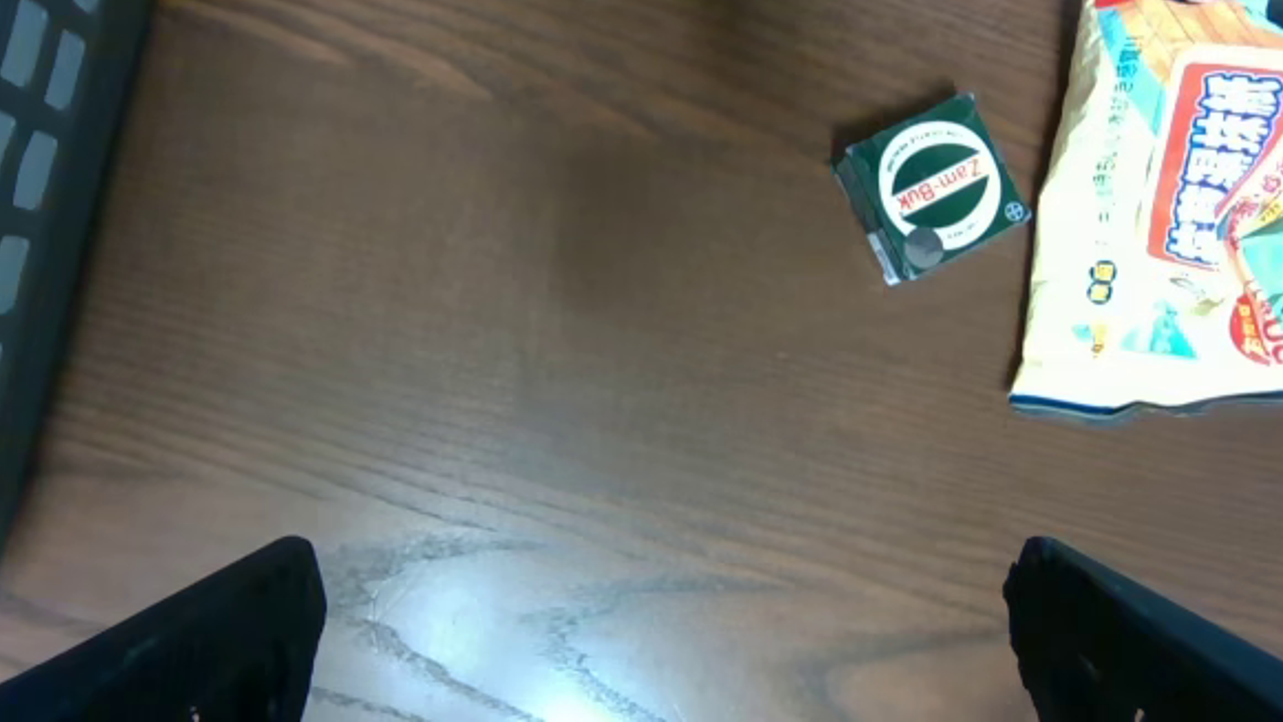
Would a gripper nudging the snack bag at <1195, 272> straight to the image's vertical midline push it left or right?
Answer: left
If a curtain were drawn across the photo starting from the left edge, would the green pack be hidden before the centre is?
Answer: no
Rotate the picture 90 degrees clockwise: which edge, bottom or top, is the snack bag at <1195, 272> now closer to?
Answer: bottom
